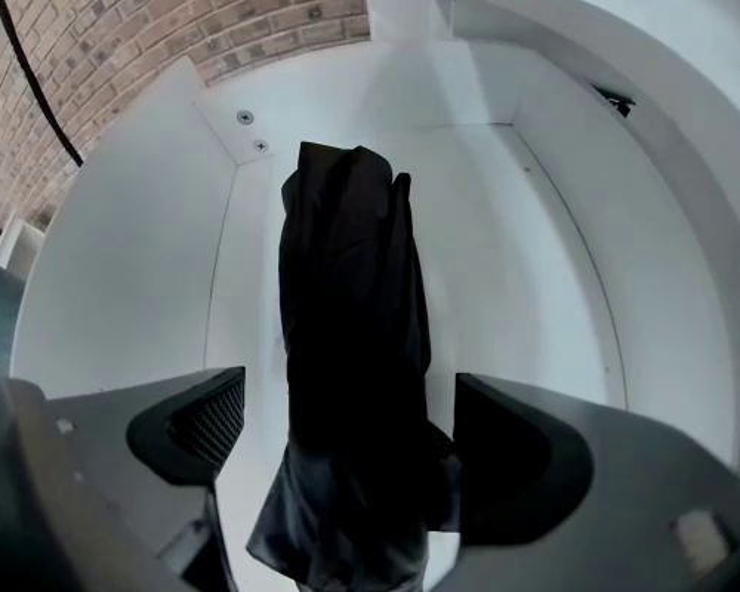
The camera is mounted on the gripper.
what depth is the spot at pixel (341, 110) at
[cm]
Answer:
14.3 cm
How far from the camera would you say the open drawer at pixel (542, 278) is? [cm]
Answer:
13.0 cm
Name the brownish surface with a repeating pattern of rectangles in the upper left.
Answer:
a brick wall
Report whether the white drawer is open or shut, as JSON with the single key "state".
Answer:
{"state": "open"}
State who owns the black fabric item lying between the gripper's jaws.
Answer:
Can't tell from the photo
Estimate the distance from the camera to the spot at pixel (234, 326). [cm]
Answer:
13.7 cm
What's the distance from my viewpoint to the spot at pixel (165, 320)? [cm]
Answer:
10.4 cm
